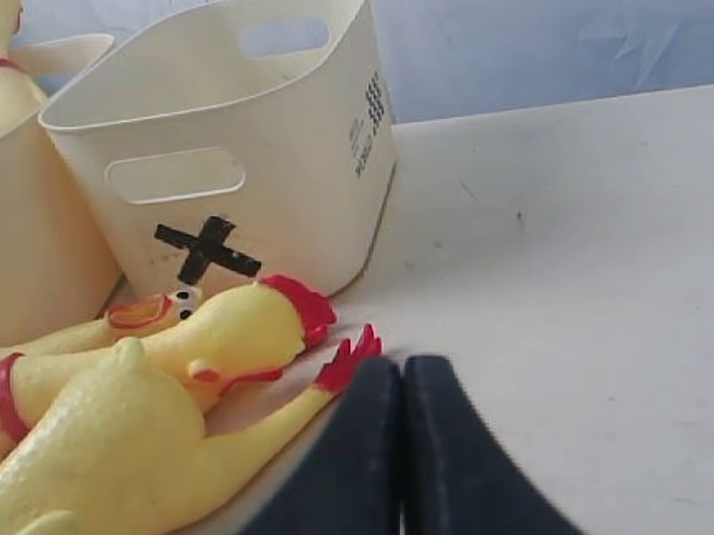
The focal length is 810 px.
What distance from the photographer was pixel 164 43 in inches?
24.14

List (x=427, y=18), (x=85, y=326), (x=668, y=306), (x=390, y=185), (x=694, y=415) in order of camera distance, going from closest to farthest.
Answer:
(x=694, y=415) → (x=668, y=306) → (x=85, y=326) → (x=390, y=185) → (x=427, y=18)

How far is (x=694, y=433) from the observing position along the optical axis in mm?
353

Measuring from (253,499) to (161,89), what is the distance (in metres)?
0.33

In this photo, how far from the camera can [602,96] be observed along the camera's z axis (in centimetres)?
77.9

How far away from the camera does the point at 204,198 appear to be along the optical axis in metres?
0.46

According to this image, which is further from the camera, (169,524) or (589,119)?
(589,119)

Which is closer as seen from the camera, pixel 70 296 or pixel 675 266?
pixel 675 266

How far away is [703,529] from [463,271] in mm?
214

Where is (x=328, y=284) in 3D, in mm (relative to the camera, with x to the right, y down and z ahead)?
(-18, 10, 500)

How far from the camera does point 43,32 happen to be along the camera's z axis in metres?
0.93

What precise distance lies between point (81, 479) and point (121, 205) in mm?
174

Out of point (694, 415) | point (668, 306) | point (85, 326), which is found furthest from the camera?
point (85, 326)

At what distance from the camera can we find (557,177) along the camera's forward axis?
55.8 cm

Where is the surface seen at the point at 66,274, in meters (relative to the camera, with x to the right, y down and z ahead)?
(-0.183, 0.004, 0.532)

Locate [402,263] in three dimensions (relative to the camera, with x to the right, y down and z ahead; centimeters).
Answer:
(2.9, -0.3, 52.1)

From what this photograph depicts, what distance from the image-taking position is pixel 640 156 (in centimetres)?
55.5

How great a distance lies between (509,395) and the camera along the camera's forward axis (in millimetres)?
399

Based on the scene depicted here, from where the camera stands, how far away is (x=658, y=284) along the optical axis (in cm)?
43.7

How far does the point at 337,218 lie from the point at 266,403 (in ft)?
0.38

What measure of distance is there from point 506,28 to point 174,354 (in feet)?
1.68

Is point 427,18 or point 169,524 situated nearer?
point 169,524

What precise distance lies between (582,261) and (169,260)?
24.4cm
